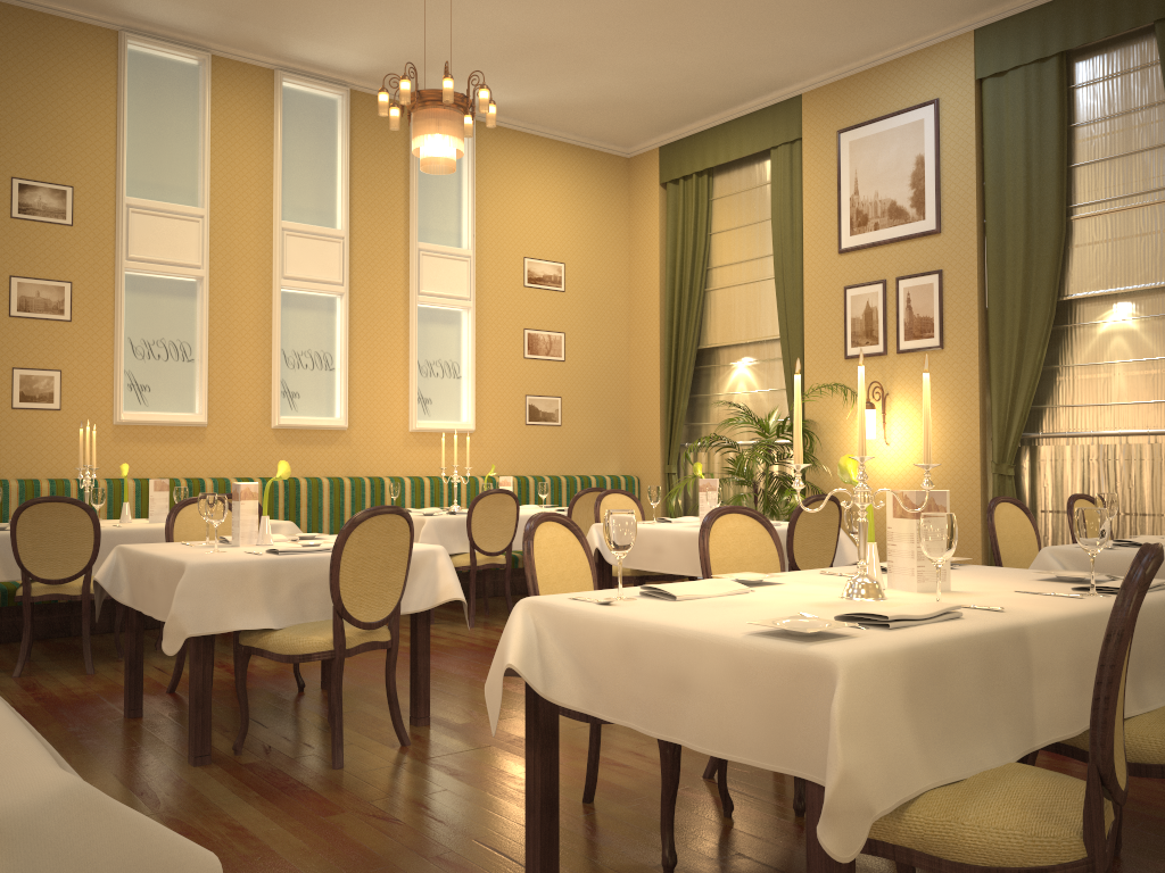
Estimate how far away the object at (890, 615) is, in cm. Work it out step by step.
Edges: (834, 618), (962, 615)
Physical span: about 28.1 cm
Span in the image = sqrt((962 - 834)^2 + (618 - 615)^2) = 128 px
Focal length: about 1010 px
Distance from the camera = focal length * physical span / span in the image = 1010 * 28.1 / 128 = 221.7 cm
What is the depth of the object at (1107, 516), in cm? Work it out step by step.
Edges: (1106, 492), (1106, 547)
Physical span: about 23.1 cm
Span in the image = 547 - 492 = 55 px
Distance from the camera = focal length * physical span / span in the image = 1010 * 23.1 / 55 = 424.2 cm
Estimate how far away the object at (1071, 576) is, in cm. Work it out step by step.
Edges: (1030, 571), (1111, 577)
Physical span: about 24.0 cm
Span in the image = sqrt((1111 - 1030)^2 + (577 - 571)^2) = 81 px
Distance from the camera = focal length * physical span / span in the image = 1010 * 24.0 / 81 = 299.3 cm
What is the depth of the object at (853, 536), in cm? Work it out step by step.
Edges: (850, 505), (850, 564)
Physical span: about 18.8 cm
Span in the image = 564 - 505 = 59 px
Distance from the camera = focal length * physical span / span in the image = 1010 * 18.8 / 59 = 321.8 cm
